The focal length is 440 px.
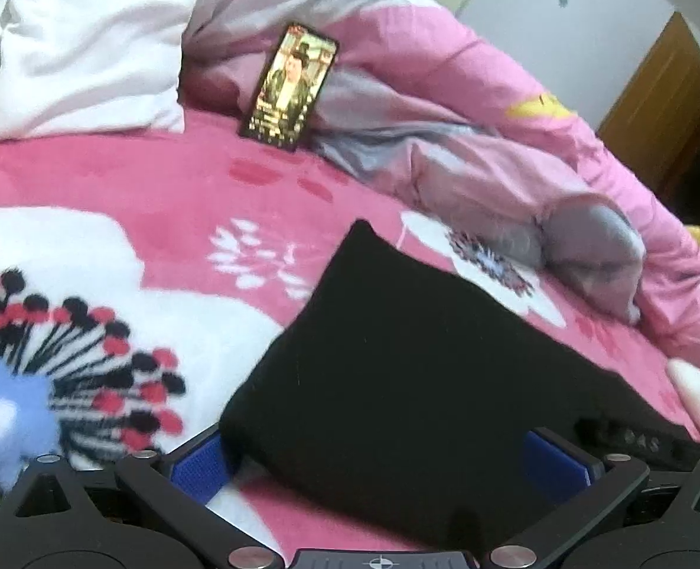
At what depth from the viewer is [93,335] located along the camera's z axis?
0.461 feet

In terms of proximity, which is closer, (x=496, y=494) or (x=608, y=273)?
(x=496, y=494)

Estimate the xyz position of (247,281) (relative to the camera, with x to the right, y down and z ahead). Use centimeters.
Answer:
(-5.2, -0.2, 22.1)

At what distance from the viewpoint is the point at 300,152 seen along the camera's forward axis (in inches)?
20.68

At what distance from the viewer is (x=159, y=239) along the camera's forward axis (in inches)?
8.25

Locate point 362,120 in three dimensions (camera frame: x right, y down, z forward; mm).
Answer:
(14, -206, 529)

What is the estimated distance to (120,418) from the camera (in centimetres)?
12.3

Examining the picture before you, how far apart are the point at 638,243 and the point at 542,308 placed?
0.677 ft

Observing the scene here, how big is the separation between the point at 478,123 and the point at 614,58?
232.7cm

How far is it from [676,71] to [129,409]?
2.801m

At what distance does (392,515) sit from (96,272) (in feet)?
0.498

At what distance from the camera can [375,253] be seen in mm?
337

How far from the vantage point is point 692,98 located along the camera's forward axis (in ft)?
6.233

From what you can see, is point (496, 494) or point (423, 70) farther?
point (423, 70)

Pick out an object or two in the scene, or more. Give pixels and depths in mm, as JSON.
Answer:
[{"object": "white pillow", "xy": [68, 38], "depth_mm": 246}, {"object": "pink flowered bed sheet", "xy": [156, 197], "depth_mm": 249}, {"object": "brown door", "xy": [676, 114], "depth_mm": 1955}, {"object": "black garment", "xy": [410, 386], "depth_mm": 212}]

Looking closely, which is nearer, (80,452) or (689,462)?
(80,452)

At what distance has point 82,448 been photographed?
10.9 centimetres

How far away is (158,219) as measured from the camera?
226mm
